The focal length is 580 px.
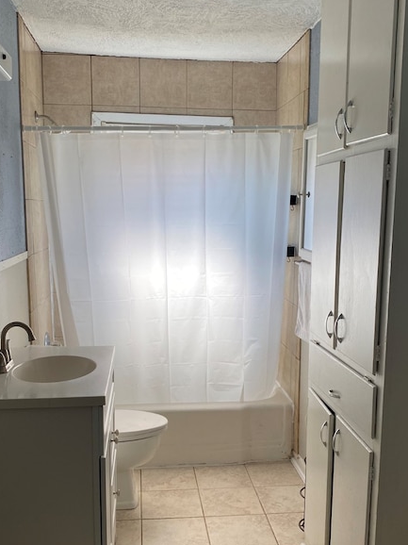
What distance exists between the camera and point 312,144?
3.28 metres

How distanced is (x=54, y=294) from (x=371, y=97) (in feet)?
7.49

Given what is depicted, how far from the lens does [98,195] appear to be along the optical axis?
3.22 m

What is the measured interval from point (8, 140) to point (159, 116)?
4.28 feet

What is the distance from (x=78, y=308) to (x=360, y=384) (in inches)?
73.3

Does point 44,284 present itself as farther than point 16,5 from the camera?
Yes

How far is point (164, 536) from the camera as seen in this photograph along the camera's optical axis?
267 cm

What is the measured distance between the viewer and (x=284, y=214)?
11.0 ft

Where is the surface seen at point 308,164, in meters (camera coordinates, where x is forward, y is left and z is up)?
(3.36, -0.60, 0.61)

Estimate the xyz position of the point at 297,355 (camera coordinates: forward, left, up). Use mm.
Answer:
(3422, -551, -494)

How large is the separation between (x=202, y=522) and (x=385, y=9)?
231cm

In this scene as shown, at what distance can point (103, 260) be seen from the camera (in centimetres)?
325

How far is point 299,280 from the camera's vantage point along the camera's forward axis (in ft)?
10.9

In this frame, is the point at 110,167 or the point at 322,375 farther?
the point at 110,167

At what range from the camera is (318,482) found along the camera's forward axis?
2277 millimetres

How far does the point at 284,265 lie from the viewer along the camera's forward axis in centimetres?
340

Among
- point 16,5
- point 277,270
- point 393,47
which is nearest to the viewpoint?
point 393,47

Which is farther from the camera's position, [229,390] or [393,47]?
[229,390]

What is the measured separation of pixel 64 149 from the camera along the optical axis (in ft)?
10.5

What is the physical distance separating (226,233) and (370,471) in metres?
1.80

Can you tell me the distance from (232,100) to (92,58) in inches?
36.4

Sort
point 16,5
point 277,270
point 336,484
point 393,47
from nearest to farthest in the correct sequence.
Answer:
1. point 393,47
2. point 336,484
3. point 16,5
4. point 277,270

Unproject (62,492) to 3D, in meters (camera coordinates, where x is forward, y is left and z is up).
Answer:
(1.89, 0.47, -0.73)
